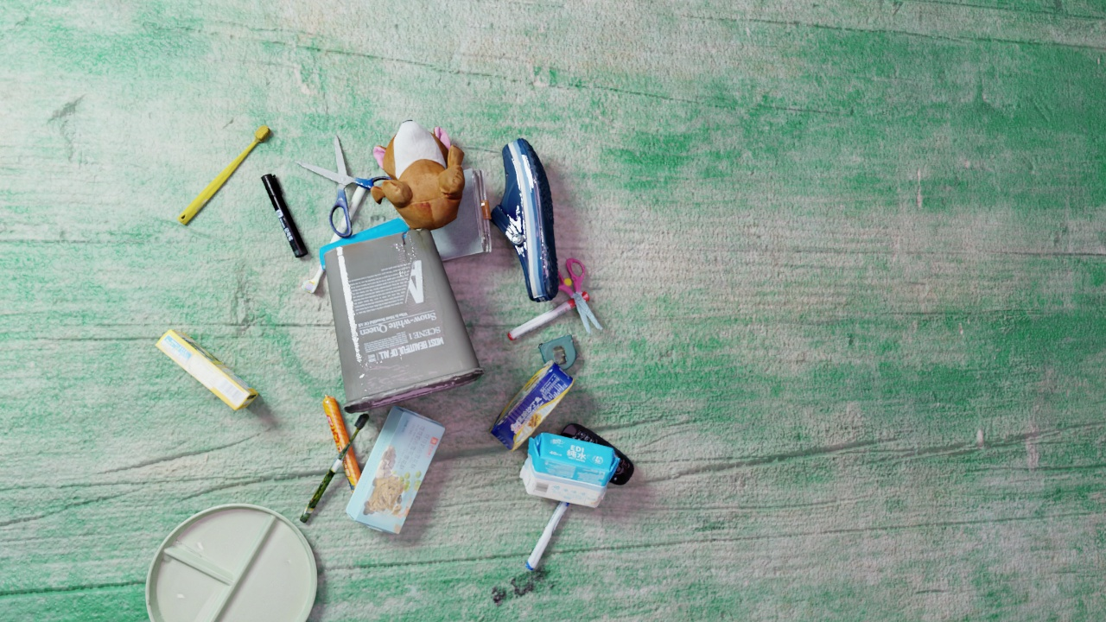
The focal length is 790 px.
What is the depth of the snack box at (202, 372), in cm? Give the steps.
Edges: (163, 334), (249, 404)
True size ≈ 15.6 cm
Size in the image = √((249 − 163)² + (404 − 334)²) = 111 px
Distance = focal length × true size / size in the image = 790 × 15.6 / 111 = 111.0 cm
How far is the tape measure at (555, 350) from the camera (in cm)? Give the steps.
Edges: (542, 360), (576, 349)
True size ≈ 5.8 cm
Size in the image = √((576 − 542)² + (360 − 349)²) = 36 px
Distance = focal length × true size / size in the image = 790 × 5.8 / 36 = 127.3 cm
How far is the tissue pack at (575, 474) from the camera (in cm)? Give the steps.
Edges: (525, 460), (610, 480)
True size ≈ 13.3 cm
Size in the image = √((610 − 525)² + (480 − 460)²) = 87 px
Distance = focal length × true size / size in the image = 790 × 13.3 / 87 = 120.8 cm
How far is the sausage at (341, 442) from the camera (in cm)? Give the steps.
Edges: (329, 395), (356, 485)
True size ≈ 14.0 cm
Size in the image = √((356 − 329)² + (485 − 395)²) = 94 px
Distance = focal length × true size / size in the image = 790 × 14.0 / 94 = 117.7 cm
